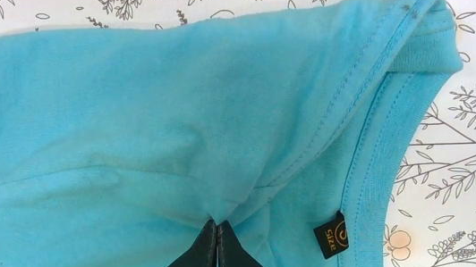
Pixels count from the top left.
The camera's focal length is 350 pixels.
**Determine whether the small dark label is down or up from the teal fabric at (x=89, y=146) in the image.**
down

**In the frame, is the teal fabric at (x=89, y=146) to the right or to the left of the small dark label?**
left

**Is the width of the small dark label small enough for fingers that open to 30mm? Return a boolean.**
true

